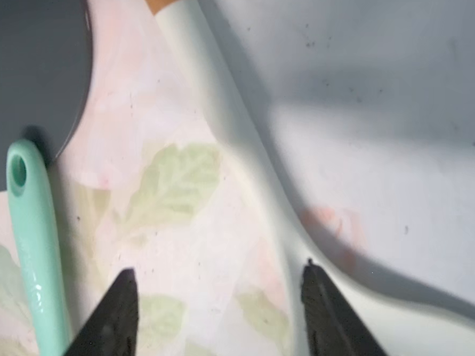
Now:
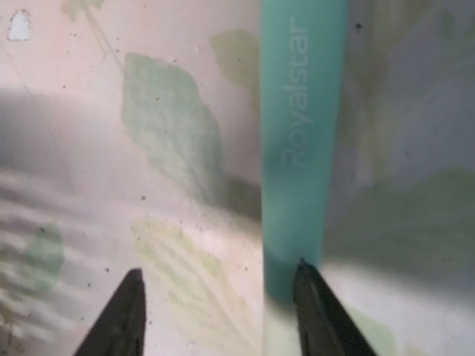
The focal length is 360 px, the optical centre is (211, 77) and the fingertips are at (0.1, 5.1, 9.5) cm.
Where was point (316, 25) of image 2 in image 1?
[31, 238]
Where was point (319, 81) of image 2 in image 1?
[40, 264]
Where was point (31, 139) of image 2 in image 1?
out of view
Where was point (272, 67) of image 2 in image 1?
[19, 257]
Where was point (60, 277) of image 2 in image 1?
out of view
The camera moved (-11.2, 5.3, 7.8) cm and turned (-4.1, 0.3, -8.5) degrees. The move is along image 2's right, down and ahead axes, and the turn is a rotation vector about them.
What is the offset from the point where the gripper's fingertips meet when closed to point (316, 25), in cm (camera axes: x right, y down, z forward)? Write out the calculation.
Same point in image 1: (31, 238)
Lens distortion: small
Without the rotation = (31, 238) rotated by (4.1, -0.3, 8.5) degrees = (14, 181)
Disparity in x = 14 - 316 = -302 px
Pixels from centre = 14 - 211 = -197 px
Depth = (focal length · move right - pixels from centre · move ahead) / disparity = (360 · (-11.2) - (-197) · 7.8) / (-302) = (-4032 - (-1536.6)) / (-302) = -2495.4 / (-302) = 8.3 cm
Right of the camera = (x - centre x) · depth / focal length = (316 - 211) · 8.3 / 360 = 2.4 cm
Down from the camera = (y - centre y) · depth / focal length = (25 - 77) · 8.3 / 360 = -1.2 cm
From the fingertips = (right, down, depth) - fingertips = (2.4, -1.2, 8.3) - (0.1, 5.1, 9.5) = (2.3, -6.3, -1.2) cm
Would the fingertips close on that exact spot? no
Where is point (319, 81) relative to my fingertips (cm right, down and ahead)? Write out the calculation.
Same point in image 1: (40, 264)
Lens distortion: small
Without the rotation = (40, 264) rotated by (4.1, -0.3, 8.5) degrees = (20, 207)
Disparity in x = 20 - 319 = -299 px
Pixels from centre = 20 - 211 = -191 px
Depth = (focal length · move right - pixels from centre · move ahead) / disparity = (360 · (-11.2) - (-191) · 7.8) / (-299) = (-4032 - (-1489.8)) / (-299) = -2542.2 / (-299) = 8.5 cm
Right of the camera = (x - centre x) · depth / focal length = (319 - 211) · 8.5 / 360 = 2.5 cm
Down from the camera = (y - centre y) · depth / focal length = (81 - 77) · 8.5 / 360 = 0.1 cm
From the fingertips = (right, down, depth) - fingertips = (2.5, 0.1, 8.5) - (0.1, 5.1, 9.5) = (2.4, -5.0, -1.0) cm
Would the fingertips close on that exact spot? no
